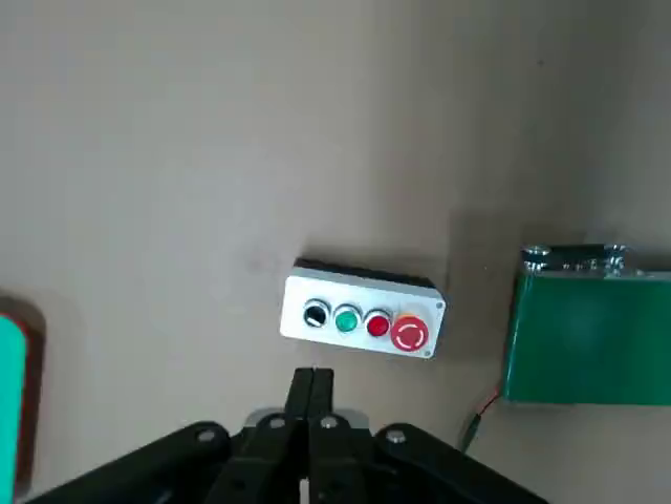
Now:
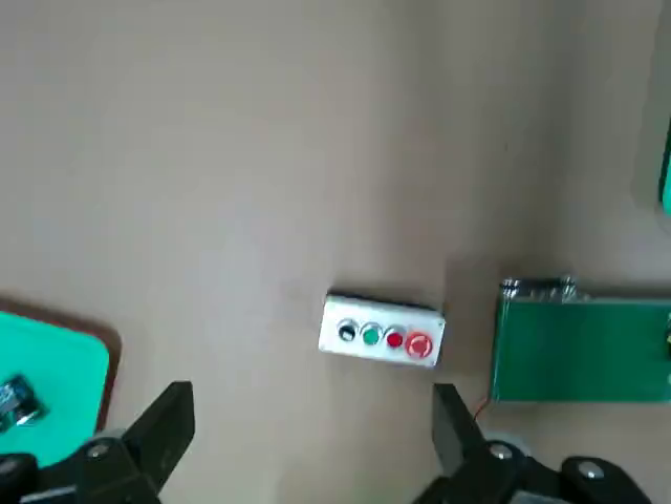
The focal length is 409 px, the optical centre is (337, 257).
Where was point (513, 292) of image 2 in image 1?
[539, 266]
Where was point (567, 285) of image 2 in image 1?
[612, 255]
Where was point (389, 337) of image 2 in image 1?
[370, 323]
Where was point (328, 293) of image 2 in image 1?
[295, 263]
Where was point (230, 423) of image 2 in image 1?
[183, 417]
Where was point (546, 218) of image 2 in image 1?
[588, 165]
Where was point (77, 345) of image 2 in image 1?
out of view
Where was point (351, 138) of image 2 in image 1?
[323, 51]
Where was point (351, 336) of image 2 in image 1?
[320, 321]
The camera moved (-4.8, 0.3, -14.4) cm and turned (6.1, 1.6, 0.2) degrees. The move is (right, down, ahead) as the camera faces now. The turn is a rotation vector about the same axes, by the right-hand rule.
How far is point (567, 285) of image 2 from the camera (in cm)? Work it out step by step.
In image 1: (612, 255)
Lens distortion: small
With the camera's turn undone = (612, 255) rotated by (-6.1, -1.6, -0.2) degrees = (597, 297)
Parallax in x = 597 − 567 = 30 px
Pixels from centre = 597 − 337 = 260 px
Depth = (focal length × move right − pixels from centre × move ahead) / parallax = (409 × (-4.8) − 260 × (-14.4)) / 30 = (-1963.2 − (-3744)) / 30 = 1780.8 / 30 = 59.4 cm
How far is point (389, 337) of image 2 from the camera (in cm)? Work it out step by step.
In image 1: (370, 323)
Lens distortion: small
With the camera's turn undone = (370, 323) rotated by (-6.1, -1.6, -0.2) degrees = (359, 368)
Parallax in y = 368 − 337 = 31 px
Pixels from centre = 368 − 257 = 111 px
Depth = (focal length × move down − pixels from centre × move ahead) / parallax = (409 × 0.3 − 111 × (-14.4)) / 31 = (122.7 − (-1598.4)) / 31 = 1721.1 / 31 = 55.5 cm
